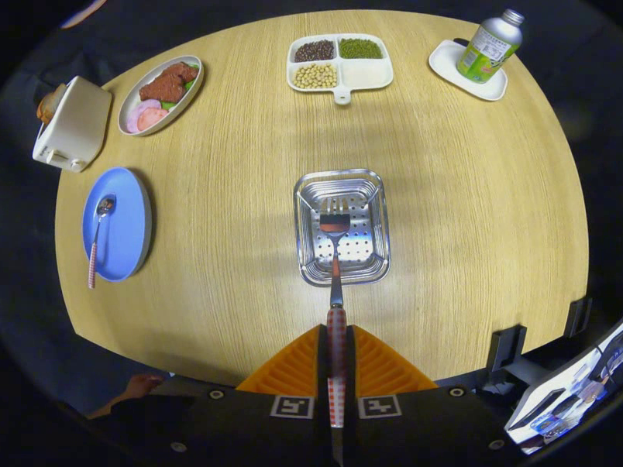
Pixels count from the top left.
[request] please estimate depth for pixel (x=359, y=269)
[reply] About 27.7 centimetres.
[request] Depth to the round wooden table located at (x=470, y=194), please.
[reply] About 26.9 centimetres.
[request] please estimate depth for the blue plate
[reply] About 34.1 centimetres.
